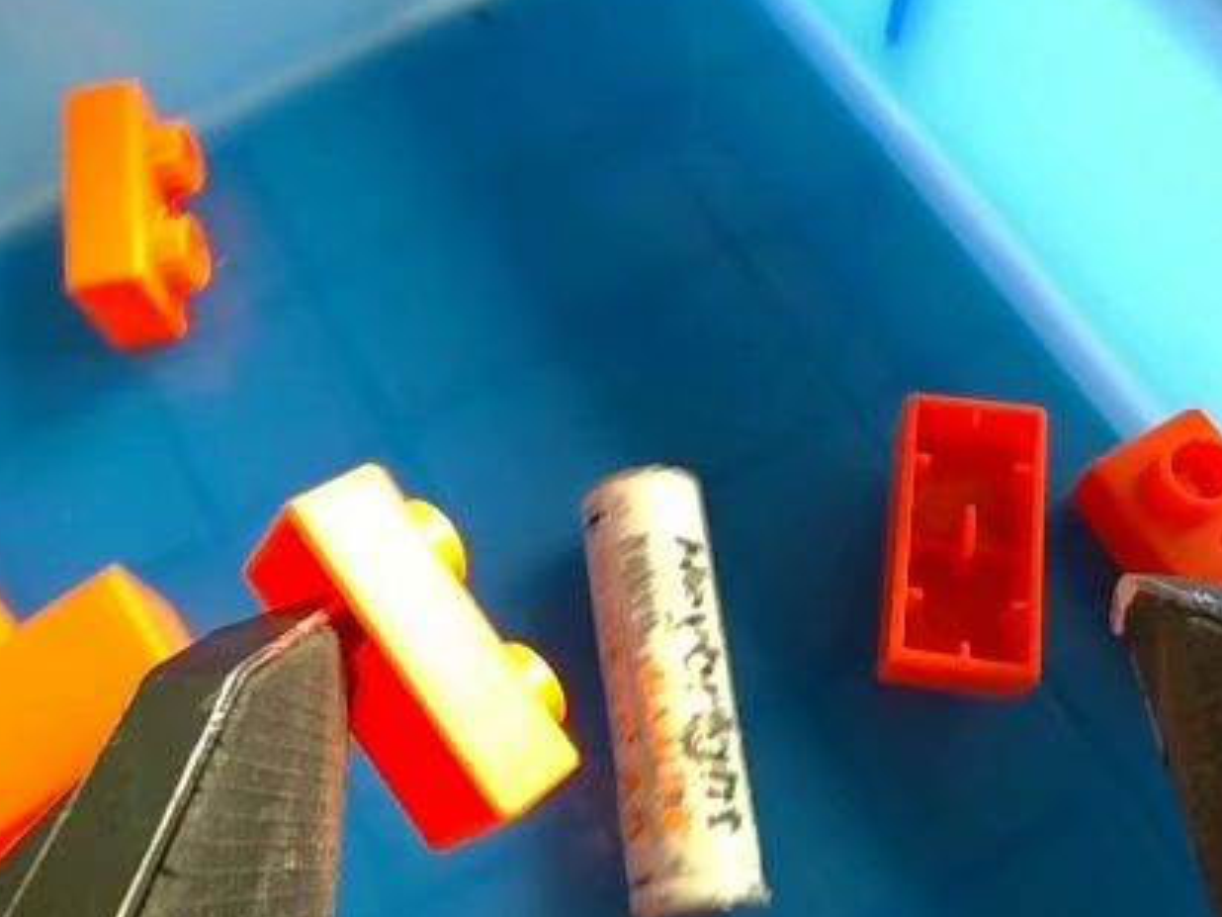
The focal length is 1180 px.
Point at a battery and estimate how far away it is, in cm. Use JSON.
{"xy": [692, 850], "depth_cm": 11.6}
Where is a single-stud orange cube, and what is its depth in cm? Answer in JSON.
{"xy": [131, 167], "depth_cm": 15.0}
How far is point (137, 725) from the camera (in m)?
0.072
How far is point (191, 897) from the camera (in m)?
0.066
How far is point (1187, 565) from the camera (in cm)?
12.7
